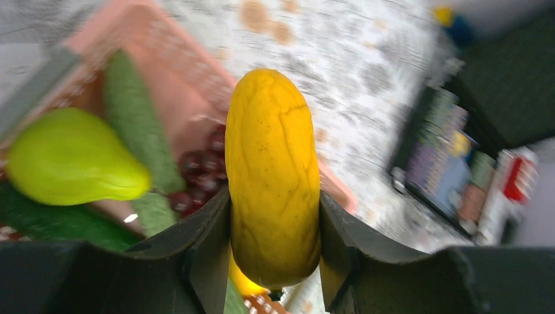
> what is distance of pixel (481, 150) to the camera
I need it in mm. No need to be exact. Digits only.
567
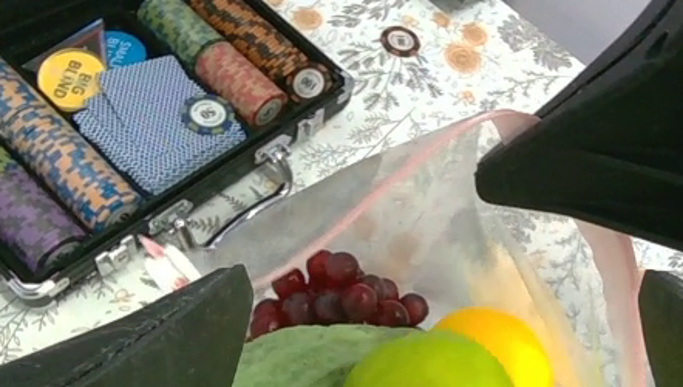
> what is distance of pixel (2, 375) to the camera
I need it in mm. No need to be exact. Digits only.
94
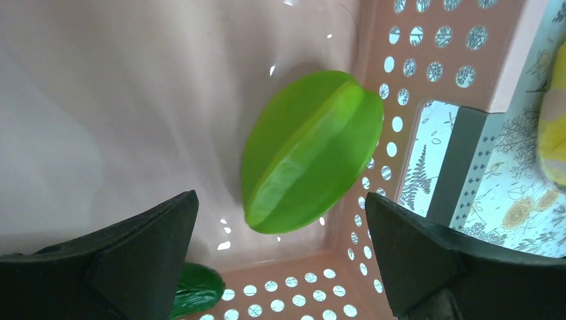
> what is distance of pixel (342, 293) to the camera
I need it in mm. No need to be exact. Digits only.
196
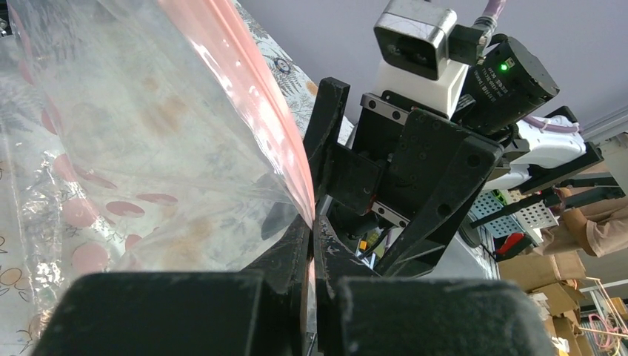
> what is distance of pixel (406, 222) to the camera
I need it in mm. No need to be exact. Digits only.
242
